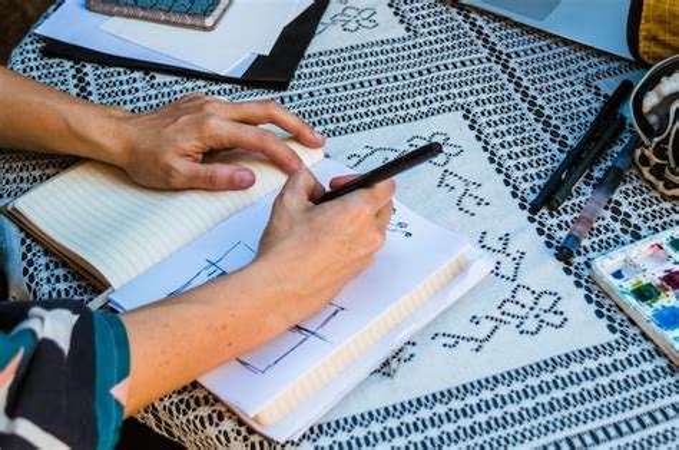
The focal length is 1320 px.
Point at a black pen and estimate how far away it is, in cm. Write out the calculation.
Location: (582, 145)
Edges: (530, 212), (629, 80)
Apparent size = √((629 - 530)² + (212 - 80)²) = 165 px
Physical size ≈ 13.6 cm
Depth = focal length · physical size / apparent size = 1320 · 13.6 / 165 = 108.8 cm
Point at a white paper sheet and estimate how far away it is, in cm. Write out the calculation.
Location: (317, 331)
Edges: (113, 305), (483, 271)
Apparent size = √((483 - 113)² + (305 - 271)²) = 372 px
Physical size ≈ 26.9 cm
Depth = focal length · physical size / apparent size = 1320 · 26.9 / 372 = 95.5 cm
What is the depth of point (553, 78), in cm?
115.6
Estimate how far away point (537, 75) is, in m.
1.159
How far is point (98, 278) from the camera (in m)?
0.975
